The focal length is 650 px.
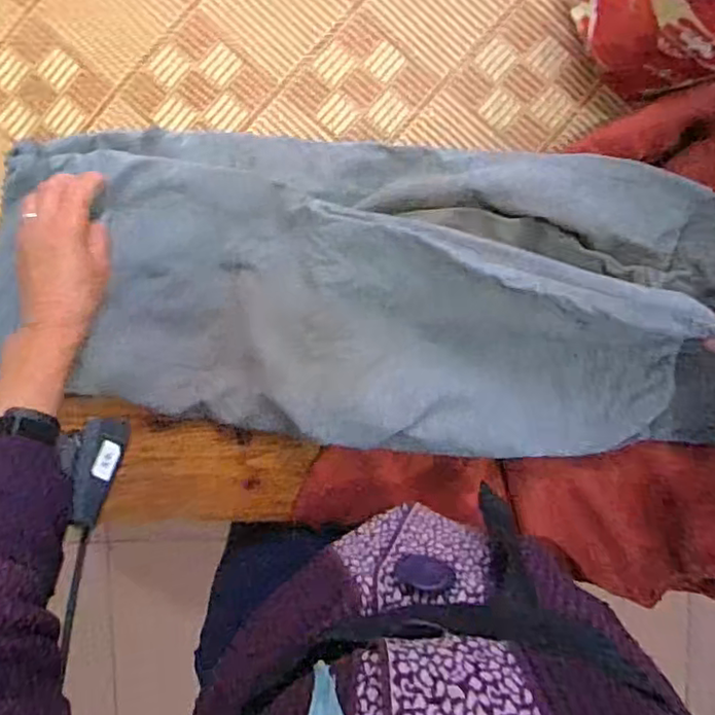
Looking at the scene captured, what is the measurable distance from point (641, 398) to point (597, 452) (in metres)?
0.057

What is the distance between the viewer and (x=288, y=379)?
0.572 metres

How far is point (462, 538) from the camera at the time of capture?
0.483 meters

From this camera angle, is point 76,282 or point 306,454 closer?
point 76,282

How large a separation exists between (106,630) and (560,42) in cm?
135.7

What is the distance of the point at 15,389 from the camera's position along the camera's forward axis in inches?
15.33

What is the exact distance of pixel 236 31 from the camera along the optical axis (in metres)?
0.552

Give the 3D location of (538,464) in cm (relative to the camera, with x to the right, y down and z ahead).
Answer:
(15.6, 9.1, 60.0)

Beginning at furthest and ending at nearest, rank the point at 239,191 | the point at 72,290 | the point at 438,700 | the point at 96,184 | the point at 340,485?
the point at 340,485, the point at 239,191, the point at 96,184, the point at 72,290, the point at 438,700

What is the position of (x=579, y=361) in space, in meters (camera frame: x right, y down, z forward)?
(0.179, 0.001, 0.554)

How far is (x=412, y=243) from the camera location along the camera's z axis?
533mm

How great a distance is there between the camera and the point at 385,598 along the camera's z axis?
409mm

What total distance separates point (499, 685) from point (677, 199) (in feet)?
1.264

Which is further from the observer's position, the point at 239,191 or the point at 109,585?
the point at 109,585

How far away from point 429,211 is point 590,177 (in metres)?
0.126

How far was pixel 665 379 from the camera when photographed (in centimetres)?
54.9

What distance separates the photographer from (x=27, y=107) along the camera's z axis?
0.547m

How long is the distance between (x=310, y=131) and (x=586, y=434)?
1.172 feet

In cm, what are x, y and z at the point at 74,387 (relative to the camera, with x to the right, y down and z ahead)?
(-24.7, 2.6, 54.8)

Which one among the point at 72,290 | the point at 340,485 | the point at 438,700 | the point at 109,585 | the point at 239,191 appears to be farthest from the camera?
the point at 109,585

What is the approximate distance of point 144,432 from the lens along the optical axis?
1.910 ft

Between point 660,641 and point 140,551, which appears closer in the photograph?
point 660,641

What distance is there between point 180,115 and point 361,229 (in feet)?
0.663
